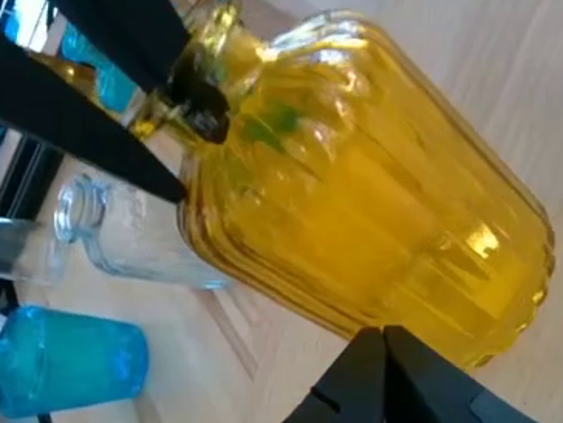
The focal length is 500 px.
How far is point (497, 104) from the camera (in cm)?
16.7
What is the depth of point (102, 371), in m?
0.33
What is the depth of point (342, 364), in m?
0.08
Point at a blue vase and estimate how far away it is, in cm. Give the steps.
Pixel: (64, 361)
Opposite edges: (48, 309), (66, 408)
Apparent size = sqrt((66 - 48)**2 + (408 - 309)**2) = 101 px
True size ~ 6.4 cm
Depth = focal length * true size / apparent size = 500 * 6.4 / 101 = 31.7 cm
